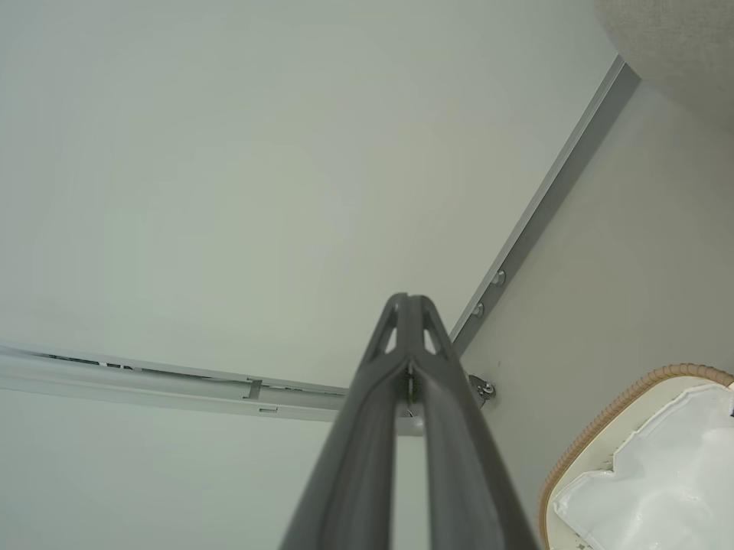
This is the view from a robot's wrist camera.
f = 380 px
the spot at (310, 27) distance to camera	0.514 metres
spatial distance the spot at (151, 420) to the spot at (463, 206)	0.707 metres
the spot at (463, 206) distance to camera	0.684 metres
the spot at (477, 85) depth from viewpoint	0.564 metres
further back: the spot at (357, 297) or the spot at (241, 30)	The spot at (357, 297)
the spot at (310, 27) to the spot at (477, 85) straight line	0.259 metres
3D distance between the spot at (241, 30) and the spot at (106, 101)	0.215 metres
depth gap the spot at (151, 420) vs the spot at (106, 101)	0.187 metres
